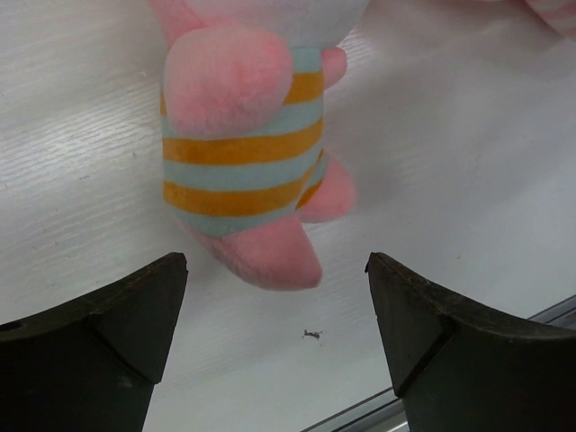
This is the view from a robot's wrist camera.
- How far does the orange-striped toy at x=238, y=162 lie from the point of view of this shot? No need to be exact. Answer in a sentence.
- The picture puts the orange-striped toy at x=238, y=162 at a depth of 119 mm.
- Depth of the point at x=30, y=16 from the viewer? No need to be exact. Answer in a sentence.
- The point at x=30, y=16 lies at roughly 157 mm from the camera.
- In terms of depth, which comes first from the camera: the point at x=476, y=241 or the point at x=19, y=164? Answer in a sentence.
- Of the two, the point at x=476, y=241 and the point at x=19, y=164, the one nearest the camera is the point at x=19, y=164.
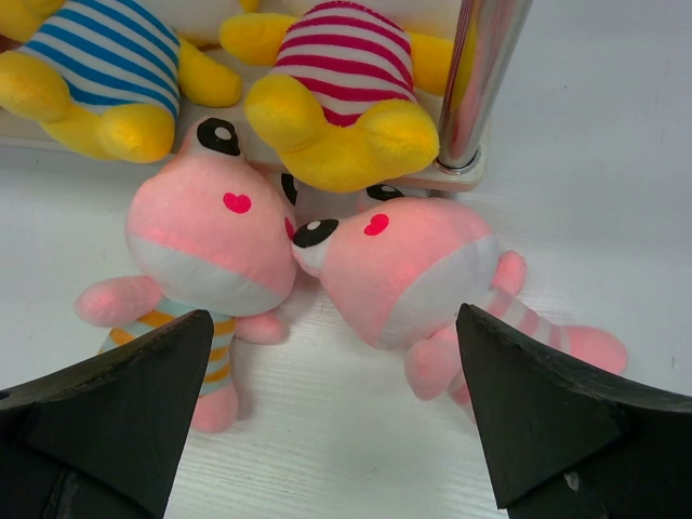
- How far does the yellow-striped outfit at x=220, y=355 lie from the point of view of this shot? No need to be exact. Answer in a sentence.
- The picture puts the yellow-striped outfit at x=220, y=355 at a depth of 277 mm.
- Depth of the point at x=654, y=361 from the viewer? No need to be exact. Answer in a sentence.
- The point at x=654, y=361 lies at roughly 285 mm from the camera.
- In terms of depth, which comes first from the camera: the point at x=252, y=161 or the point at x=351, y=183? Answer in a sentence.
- Of the two, the point at x=252, y=161 and the point at x=351, y=183, the one nearest the camera is the point at x=351, y=183.
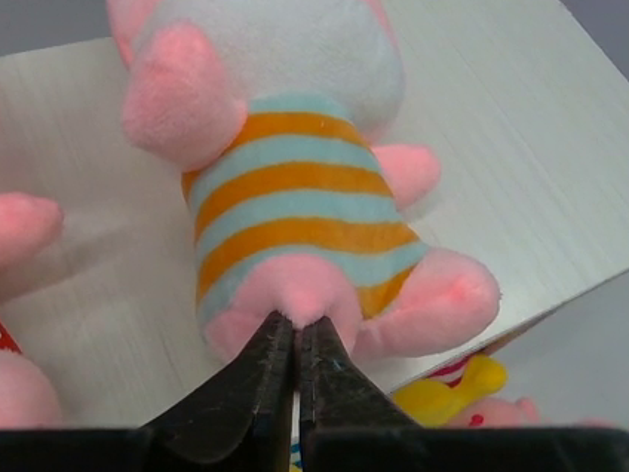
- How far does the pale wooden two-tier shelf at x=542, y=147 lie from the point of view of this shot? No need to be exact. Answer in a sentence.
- The picture puts the pale wooden two-tier shelf at x=542, y=147 at a depth of 297 mm.
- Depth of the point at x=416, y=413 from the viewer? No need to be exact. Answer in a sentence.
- The point at x=416, y=413 lies at roughly 437 mm from the camera.
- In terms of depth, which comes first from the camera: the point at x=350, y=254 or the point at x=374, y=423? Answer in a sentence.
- Of the two, the point at x=350, y=254 and the point at x=374, y=423, the one nearest the camera is the point at x=374, y=423.
